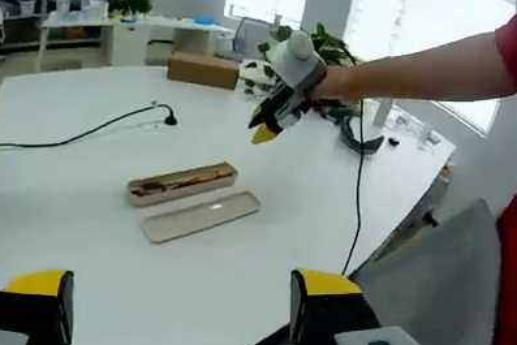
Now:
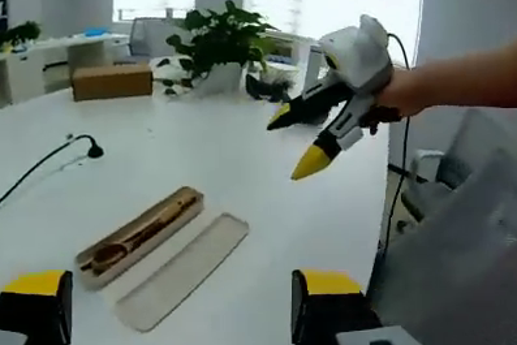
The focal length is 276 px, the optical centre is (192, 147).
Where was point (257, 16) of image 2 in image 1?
[342, 43]
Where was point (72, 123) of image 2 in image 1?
[159, 94]
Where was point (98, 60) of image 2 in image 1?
[201, 48]
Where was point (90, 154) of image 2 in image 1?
[166, 121]
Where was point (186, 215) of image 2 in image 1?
[218, 182]
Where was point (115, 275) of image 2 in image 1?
[151, 202]
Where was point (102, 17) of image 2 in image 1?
[214, 8]
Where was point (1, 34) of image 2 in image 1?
[114, 1]
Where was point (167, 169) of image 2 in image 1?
[221, 149]
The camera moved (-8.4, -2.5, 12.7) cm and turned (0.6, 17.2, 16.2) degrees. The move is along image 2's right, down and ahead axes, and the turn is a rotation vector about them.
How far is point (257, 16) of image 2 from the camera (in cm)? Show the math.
In image 1: (342, 43)
Lens distortion: too large to triangulate
Depth by eye ≈ 97.9 cm
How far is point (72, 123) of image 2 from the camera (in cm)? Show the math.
In image 1: (159, 94)
Lens distortion: too large to triangulate
Depth by eye ≈ 77.4 cm
